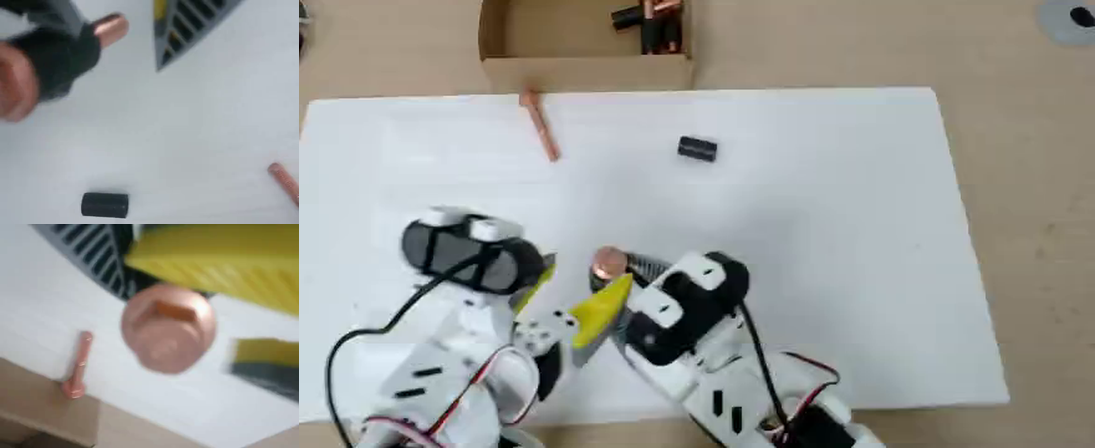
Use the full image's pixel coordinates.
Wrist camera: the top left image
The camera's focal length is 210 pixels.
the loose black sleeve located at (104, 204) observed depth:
233 millimetres
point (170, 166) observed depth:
264 millimetres
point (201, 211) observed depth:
233 millimetres
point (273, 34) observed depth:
383 millimetres
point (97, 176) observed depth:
256 millimetres
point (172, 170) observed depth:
260 millimetres
